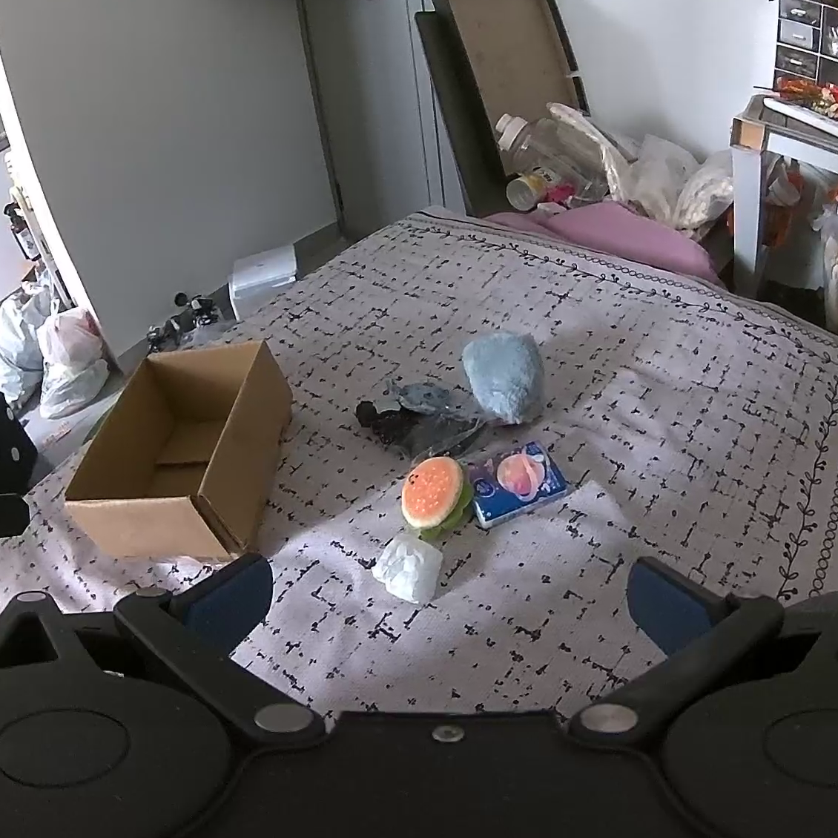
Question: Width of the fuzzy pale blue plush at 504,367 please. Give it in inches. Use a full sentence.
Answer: A grasp on the fuzzy pale blue plush at 504,367 requires a jaw opening of about 2.6 in.

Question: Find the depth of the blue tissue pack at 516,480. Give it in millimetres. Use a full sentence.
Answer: In this image, the depth of the blue tissue pack at 516,480 is roughly 431 mm.

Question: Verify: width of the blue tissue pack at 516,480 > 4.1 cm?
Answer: yes

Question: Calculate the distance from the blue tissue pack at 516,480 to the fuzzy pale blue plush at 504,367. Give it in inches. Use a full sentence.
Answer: The Euclidean distance from the blue tissue pack at 516,480 to the fuzzy pale blue plush at 504,367 measures 4.2 in.

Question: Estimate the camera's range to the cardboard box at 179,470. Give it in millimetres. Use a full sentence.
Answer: The depth of the cardboard box at 179,470 is 530 mm.

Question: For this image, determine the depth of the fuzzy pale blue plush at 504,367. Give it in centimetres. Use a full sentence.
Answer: The fuzzy pale blue plush at 504,367 has a depth from the camera of 48.3 cm.

